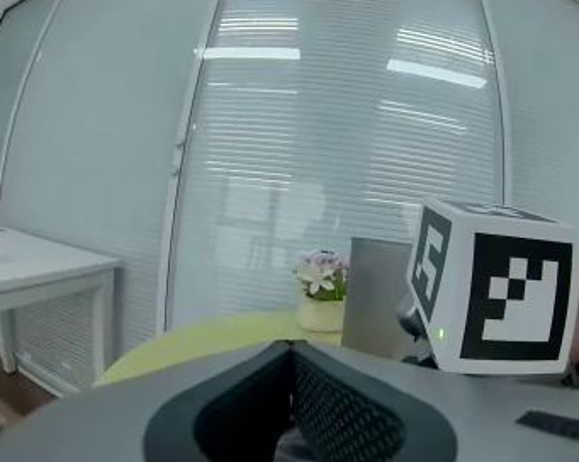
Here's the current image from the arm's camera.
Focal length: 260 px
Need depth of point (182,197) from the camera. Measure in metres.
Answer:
Roughly 0.805 m from the viewpoint.
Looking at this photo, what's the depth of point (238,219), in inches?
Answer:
The camera is 31.2 in from point (238,219).
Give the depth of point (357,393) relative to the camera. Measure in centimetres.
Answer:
Depth: 6.5 cm.
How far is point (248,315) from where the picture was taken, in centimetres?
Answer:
Roughly 63.3 cm from the viewpoint.
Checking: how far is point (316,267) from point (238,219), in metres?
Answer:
0.319 m or so.
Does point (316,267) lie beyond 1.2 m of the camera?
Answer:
No.
